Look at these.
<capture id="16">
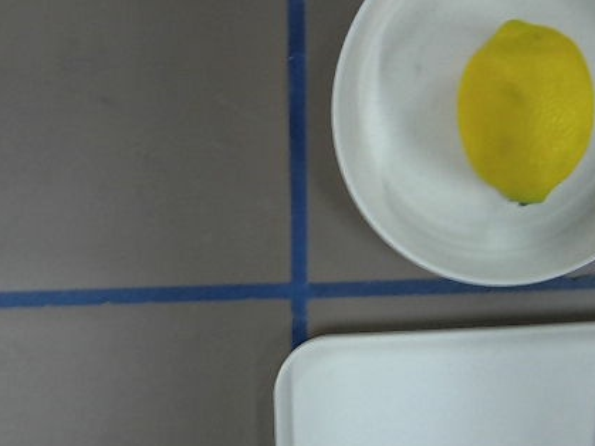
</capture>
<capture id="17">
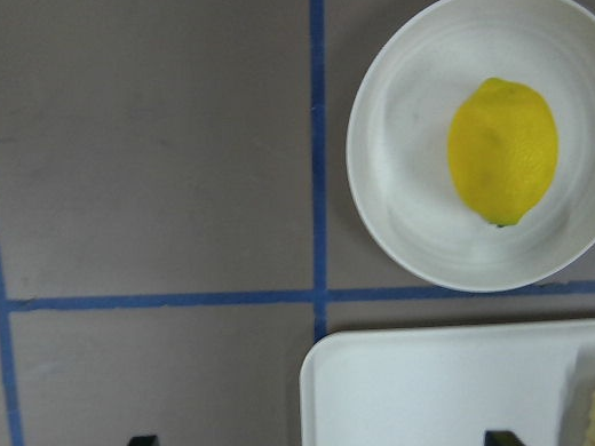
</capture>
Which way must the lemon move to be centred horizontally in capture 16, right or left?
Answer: Left.
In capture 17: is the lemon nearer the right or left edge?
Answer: Right.
